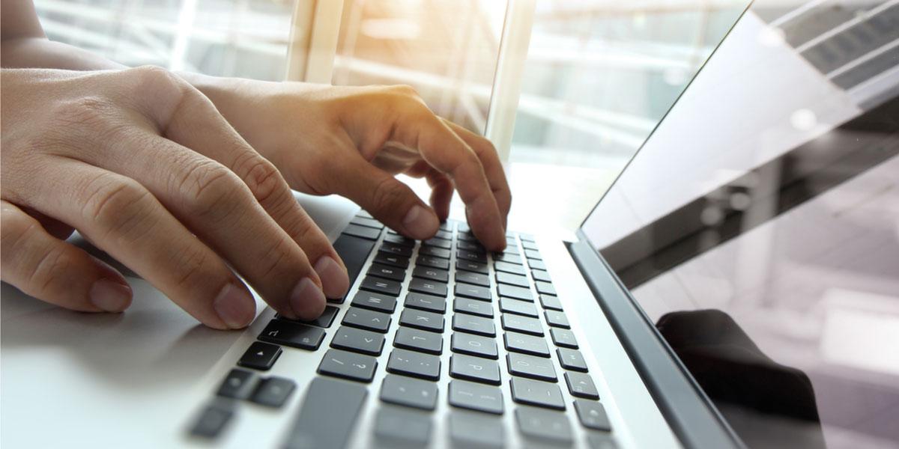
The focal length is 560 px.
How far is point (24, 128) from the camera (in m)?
0.170
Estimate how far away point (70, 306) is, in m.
0.143
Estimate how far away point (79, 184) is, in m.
0.151
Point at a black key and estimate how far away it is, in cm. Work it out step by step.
Pixel: (292, 335)
Edges: (262, 331), (324, 338)
Apparent size = sqrt((324 - 262)^2 + (338 - 331)^2) = 62 px
Actual size ≈ 1.7 cm
Distance = focal length * actual size / apparent size = 560 * 1.7 / 62 = 15.4 cm
